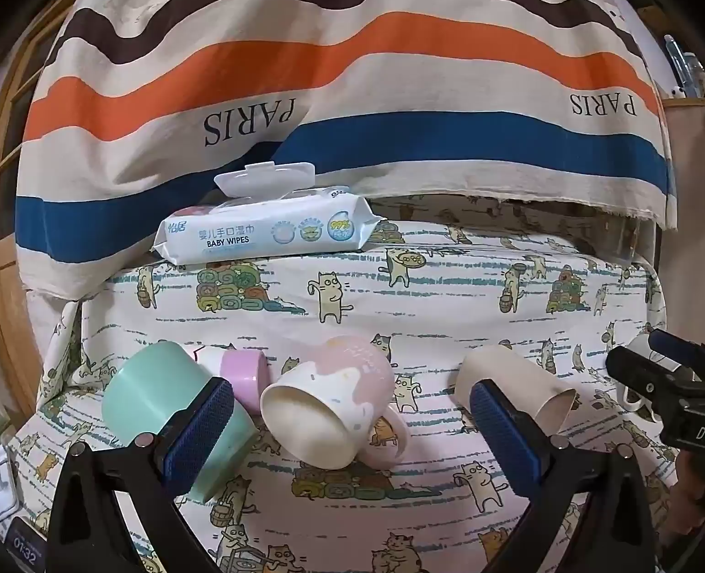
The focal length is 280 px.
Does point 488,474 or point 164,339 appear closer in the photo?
point 488,474

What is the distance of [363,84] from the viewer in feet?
0.84

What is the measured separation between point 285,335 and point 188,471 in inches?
8.51

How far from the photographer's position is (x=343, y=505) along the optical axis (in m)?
0.15

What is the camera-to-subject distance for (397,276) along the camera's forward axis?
0.27m

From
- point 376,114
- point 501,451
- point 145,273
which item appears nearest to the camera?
point 501,451

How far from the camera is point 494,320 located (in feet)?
0.94

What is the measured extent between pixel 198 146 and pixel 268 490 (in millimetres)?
310

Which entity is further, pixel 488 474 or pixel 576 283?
pixel 576 283

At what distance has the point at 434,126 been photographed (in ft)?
0.95

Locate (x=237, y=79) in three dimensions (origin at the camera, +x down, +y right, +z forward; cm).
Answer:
(-20.7, -11.3, 20.6)

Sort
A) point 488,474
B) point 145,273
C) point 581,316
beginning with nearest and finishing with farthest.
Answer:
point 488,474, point 145,273, point 581,316

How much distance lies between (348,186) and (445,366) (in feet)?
0.80

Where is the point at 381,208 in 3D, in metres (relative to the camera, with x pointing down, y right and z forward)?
(-0.113, 0.042, 0.398)

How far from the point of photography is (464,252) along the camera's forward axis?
0.28 metres

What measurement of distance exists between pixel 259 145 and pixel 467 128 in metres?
0.25

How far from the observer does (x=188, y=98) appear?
18.0 centimetres

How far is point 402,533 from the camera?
129 mm

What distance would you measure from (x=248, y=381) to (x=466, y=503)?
0.20m

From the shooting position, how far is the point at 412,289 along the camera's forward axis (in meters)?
0.27

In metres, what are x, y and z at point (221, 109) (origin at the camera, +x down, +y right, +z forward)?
(-0.175, -0.128, 0.214)

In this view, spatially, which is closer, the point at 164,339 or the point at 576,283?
the point at 164,339

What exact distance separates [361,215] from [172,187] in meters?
0.20
